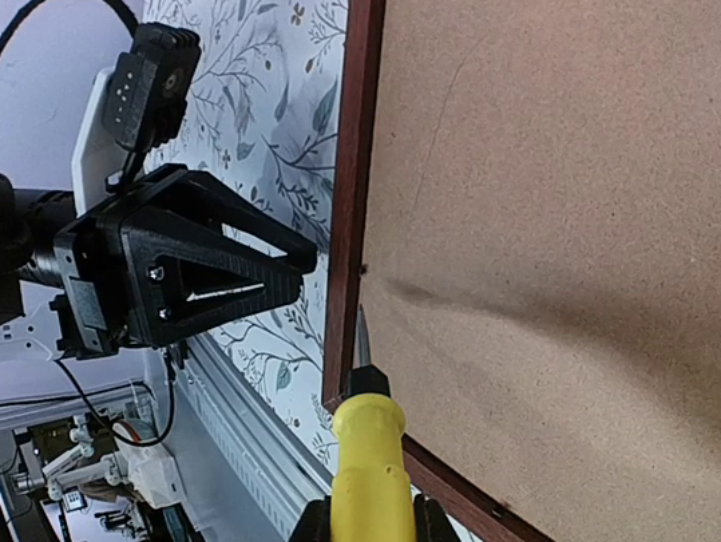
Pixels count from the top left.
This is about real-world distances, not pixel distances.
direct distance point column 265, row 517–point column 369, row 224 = 334 millimeters
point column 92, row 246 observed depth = 175 millimeters
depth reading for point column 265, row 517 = 385 millimeters
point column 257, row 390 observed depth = 341 millimeters
